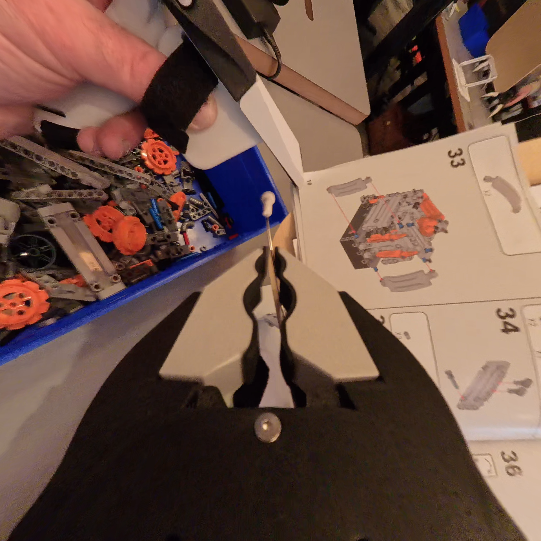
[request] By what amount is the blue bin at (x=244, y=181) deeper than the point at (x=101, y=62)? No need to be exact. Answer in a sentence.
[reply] Compared with the point at (x=101, y=62), the blue bin at (x=244, y=181) is farther from the lens by 18 cm.
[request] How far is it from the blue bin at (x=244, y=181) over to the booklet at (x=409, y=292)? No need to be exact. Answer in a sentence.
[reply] Going straight from the blue bin at (x=244, y=181) to the booklet at (x=409, y=292) covers 21 cm.
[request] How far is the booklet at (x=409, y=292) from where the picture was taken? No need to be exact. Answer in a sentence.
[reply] The booklet at (x=409, y=292) has a depth from the camera of 13 cm.
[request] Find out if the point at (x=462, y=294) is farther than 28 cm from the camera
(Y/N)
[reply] N
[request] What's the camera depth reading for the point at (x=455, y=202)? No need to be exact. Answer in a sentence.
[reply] Seen from the camera, the point at (x=455, y=202) lies at a depth of 13 cm.
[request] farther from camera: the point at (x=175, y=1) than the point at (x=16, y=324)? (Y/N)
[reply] N
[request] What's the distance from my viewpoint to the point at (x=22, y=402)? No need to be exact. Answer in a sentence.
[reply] The distance from the camera to the point at (x=22, y=402) is 19 cm.
